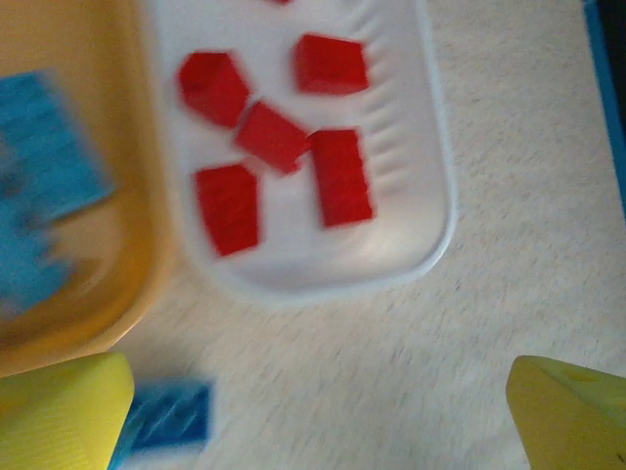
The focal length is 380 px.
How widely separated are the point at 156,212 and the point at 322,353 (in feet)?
0.49

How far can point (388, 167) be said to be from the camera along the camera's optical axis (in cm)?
26.8

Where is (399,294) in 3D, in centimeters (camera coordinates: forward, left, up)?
(28.7, -6.5, -4.5)

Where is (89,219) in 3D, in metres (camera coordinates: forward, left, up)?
(0.191, 0.113, 0.007)

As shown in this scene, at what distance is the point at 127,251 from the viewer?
0.636 ft

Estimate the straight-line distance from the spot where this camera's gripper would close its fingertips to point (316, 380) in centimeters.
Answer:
16.6

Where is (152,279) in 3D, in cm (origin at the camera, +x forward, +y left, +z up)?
(14.5, 6.1, -1.7)

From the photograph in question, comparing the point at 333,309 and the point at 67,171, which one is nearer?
the point at 67,171

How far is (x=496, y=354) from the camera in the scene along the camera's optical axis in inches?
13.06

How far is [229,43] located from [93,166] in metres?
0.12

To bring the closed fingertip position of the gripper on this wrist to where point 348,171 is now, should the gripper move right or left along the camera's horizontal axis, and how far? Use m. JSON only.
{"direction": "right", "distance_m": 0.022}

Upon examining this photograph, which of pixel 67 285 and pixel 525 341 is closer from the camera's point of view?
pixel 67 285

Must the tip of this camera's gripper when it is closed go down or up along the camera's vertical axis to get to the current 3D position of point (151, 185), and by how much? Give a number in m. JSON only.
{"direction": "up", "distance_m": 0.054}

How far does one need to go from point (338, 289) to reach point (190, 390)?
0.09 metres

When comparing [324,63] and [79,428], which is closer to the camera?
[79,428]

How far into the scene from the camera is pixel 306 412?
24.1 cm

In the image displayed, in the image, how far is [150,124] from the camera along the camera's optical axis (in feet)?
0.50

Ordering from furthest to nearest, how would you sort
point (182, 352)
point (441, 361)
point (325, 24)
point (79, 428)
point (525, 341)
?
1. point (525, 341)
2. point (441, 361)
3. point (325, 24)
4. point (182, 352)
5. point (79, 428)

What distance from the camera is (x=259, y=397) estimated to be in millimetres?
228

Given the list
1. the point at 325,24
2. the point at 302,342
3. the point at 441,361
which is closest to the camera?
the point at 302,342

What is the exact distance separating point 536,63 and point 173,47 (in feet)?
1.27

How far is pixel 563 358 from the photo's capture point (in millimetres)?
380

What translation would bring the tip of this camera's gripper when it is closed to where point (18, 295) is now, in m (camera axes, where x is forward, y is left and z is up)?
(0.057, 0.119, 0.010)

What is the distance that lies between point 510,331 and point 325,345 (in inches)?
7.66

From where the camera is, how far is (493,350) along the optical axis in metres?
0.33

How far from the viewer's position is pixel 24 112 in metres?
0.17

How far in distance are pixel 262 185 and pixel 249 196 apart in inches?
1.22
